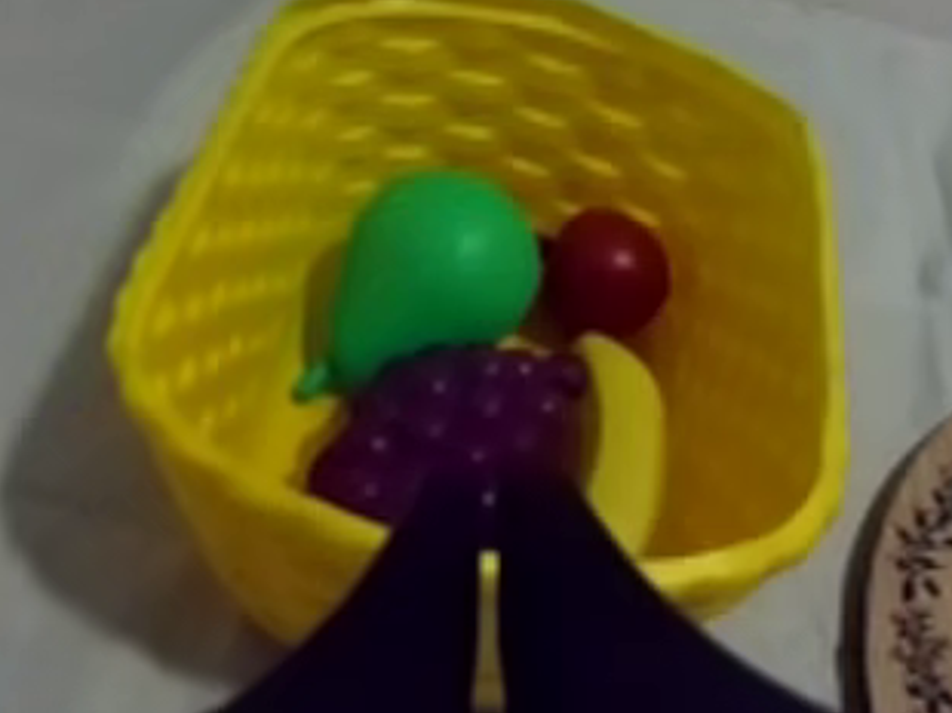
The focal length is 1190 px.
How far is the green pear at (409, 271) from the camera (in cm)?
40.9
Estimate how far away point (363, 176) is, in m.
0.45
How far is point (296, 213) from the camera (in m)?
0.41
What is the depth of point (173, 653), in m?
0.33
